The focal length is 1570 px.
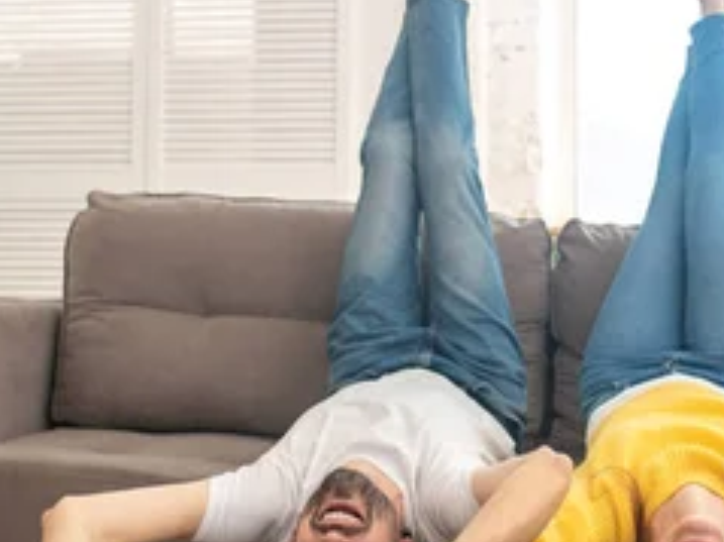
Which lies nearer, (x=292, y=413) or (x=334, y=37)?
(x=292, y=413)

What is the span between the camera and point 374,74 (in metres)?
4.33

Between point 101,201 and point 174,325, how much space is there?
0.34 m

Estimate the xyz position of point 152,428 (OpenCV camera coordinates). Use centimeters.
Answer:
(-39, 29, 291)

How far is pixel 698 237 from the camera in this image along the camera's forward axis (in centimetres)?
272

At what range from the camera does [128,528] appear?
2083 millimetres

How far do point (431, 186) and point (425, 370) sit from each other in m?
0.39

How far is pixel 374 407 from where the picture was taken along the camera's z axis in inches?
95.9

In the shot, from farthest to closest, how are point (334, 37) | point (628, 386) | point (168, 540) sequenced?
point (334, 37), point (628, 386), point (168, 540)

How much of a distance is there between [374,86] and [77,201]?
35.9 inches

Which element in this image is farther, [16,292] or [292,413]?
[16,292]

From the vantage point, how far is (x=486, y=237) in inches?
112

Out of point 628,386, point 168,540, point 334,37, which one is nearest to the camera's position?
point 168,540

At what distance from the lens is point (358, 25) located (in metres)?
4.34

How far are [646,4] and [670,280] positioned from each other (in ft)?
8.06

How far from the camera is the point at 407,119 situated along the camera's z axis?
301 centimetres

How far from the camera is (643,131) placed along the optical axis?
5.01m

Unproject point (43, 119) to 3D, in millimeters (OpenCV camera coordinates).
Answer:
(-905, -431, 4492)

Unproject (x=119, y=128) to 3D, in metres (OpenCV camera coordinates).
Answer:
(-0.69, -0.40, 4.47)

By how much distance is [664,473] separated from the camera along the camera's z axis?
2.16 meters

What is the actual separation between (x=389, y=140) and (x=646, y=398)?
774 millimetres

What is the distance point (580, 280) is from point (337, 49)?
1639mm
